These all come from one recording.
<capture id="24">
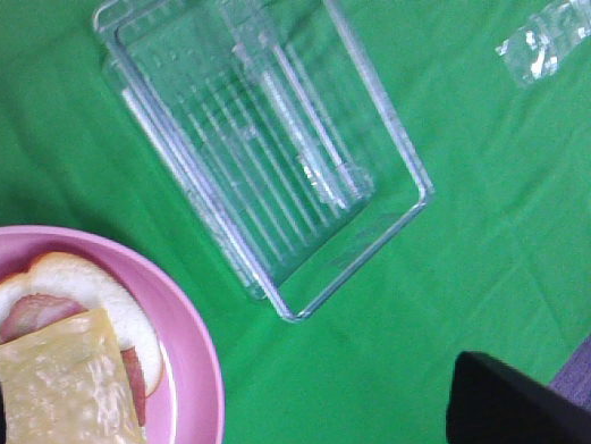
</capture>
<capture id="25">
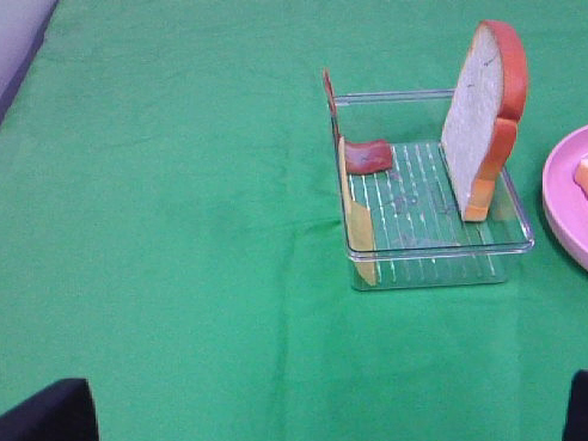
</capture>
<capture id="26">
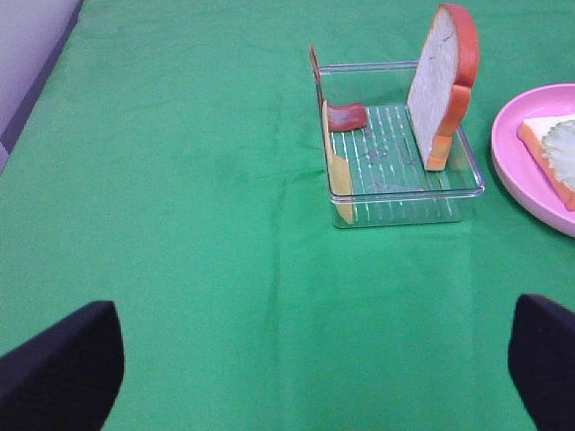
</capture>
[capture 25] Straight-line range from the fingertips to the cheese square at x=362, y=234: 35.2 cm.
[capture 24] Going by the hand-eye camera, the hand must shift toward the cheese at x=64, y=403 down.
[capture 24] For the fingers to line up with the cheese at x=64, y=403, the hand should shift 7.8 cm to the left.
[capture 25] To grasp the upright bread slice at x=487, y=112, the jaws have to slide right.
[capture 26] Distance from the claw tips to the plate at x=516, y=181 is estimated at 37.5 cm.
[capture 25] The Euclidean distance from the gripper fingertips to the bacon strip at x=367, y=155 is 42.8 cm.
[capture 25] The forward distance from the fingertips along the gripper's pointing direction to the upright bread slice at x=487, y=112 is 33.8 cm.
